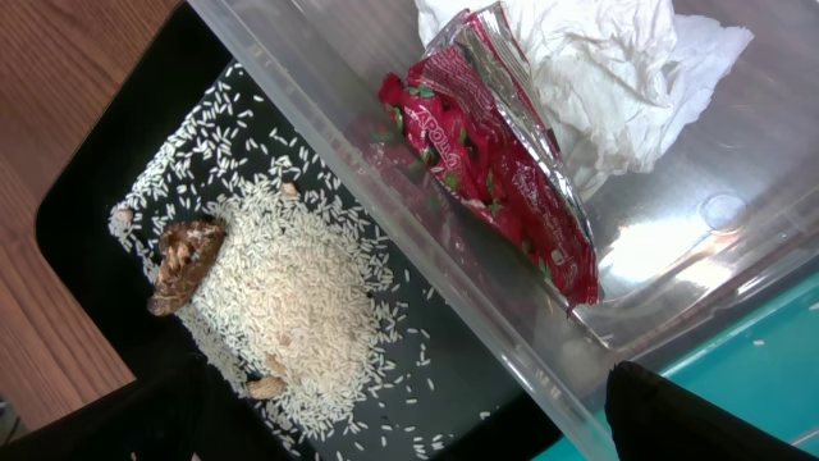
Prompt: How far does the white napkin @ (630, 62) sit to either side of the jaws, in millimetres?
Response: About 87 millimetres to the right, I think.

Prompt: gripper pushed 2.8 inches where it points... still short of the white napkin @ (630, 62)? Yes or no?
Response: yes

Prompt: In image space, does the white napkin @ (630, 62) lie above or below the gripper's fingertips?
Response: In the image, the white napkin @ (630, 62) is above the gripper's fingertips.

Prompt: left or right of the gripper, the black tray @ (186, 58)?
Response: Should be left.

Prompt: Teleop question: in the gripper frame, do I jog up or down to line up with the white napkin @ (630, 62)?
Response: The gripper should go up.

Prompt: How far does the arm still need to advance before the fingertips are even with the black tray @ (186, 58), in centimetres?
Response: Roughly 17 centimetres ahead of the tips.

